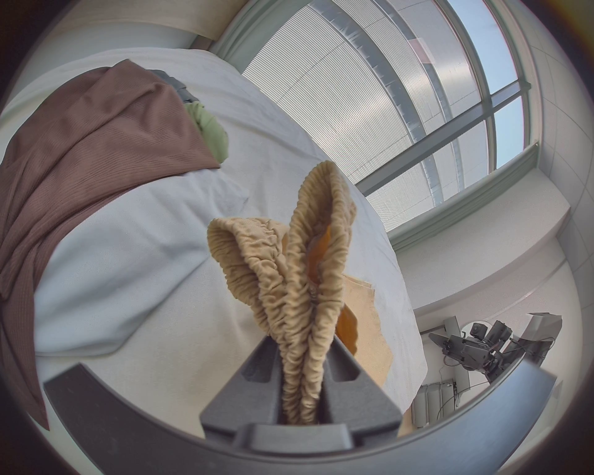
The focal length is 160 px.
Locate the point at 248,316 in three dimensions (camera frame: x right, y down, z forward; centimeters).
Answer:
(-5.6, 9.2, 17.2)

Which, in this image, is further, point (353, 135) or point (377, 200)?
point (377, 200)

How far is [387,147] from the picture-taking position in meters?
1.14

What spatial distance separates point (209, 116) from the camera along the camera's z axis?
19.3 cm

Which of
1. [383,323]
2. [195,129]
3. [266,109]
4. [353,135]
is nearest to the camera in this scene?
[195,129]

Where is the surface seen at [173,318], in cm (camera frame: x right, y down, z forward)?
(-11.3, 7.5, 11.5)

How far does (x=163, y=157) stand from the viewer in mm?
128

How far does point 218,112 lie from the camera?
0.981 feet

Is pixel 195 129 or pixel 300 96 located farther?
pixel 300 96

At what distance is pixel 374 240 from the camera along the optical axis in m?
0.82

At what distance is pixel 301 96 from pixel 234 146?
0.97 m

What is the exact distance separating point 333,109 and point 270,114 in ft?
2.17

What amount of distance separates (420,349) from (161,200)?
1270mm

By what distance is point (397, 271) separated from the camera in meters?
1.03

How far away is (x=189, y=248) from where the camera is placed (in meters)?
0.14

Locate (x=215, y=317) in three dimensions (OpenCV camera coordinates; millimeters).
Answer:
(-84, 82, 145)

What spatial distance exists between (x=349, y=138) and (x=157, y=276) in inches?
54.79

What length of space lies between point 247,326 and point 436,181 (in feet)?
6.32

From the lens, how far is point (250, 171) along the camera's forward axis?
11.80 inches

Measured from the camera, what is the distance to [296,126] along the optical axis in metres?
0.78

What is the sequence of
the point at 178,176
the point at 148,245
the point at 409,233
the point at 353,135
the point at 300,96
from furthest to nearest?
the point at 409,233 > the point at 353,135 > the point at 300,96 > the point at 178,176 > the point at 148,245

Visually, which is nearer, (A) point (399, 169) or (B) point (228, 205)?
(B) point (228, 205)

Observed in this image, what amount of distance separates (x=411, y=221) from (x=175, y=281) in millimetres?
2052
